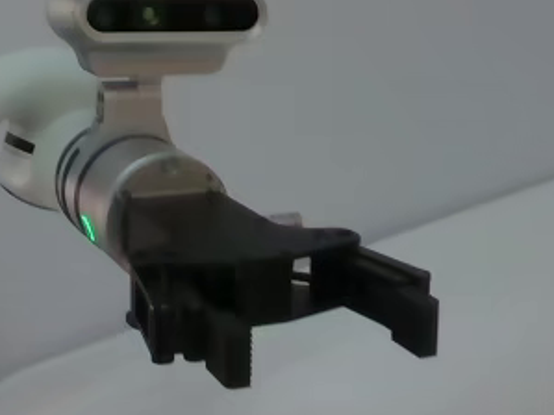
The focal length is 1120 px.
In this image, the depth of the spot at (373, 121) is roughly 95.0 centimetres.
The distance between the lens and the spot at (19, 297) is 92.2 centimetres.
The camera is separated from the spot at (432, 262) by 87.6 centimetres.
The estimated depth of the spot at (304, 215) from the camera is 95.7 centimetres.
The straight-line distance between the spot at (484, 132) and the spot at (19, 297) is 41.6 centimetres.
